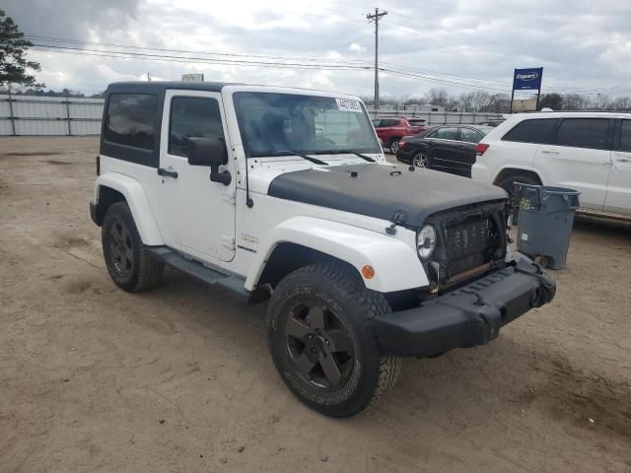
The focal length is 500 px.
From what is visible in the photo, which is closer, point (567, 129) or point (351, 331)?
point (351, 331)

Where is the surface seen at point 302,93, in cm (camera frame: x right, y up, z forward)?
(-11, 120, 418)

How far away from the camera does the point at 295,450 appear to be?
2850 millimetres

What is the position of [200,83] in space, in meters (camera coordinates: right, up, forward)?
(-0.93, 1.24, 4.07)

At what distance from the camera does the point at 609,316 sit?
4.85m

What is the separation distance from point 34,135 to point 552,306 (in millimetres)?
28828

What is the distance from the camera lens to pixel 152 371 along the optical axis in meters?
3.64

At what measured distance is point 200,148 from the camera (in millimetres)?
3404

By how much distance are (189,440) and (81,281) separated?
313cm

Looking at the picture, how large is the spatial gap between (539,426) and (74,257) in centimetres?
542

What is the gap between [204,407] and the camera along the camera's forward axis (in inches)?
127

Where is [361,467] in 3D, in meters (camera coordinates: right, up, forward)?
(0.25, -1.26, 2.73)

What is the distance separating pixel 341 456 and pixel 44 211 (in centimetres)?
784

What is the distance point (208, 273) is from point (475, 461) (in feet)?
7.66

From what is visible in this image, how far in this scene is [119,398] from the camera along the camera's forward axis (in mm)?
3285

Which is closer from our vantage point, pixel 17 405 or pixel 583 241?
pixel 17 405

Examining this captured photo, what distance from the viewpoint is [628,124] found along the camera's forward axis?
7.20 m

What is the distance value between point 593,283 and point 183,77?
5.03 m

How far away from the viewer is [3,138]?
25.1m

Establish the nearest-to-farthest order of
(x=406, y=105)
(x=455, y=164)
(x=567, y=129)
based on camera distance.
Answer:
(x=567, y=129) → (x=455, y=164) → (x=406, y=105)

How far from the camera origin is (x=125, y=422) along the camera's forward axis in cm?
304

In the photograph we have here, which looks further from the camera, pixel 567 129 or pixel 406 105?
pixel 406 105

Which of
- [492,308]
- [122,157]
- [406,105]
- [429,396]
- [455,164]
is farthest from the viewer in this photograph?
[406,105]
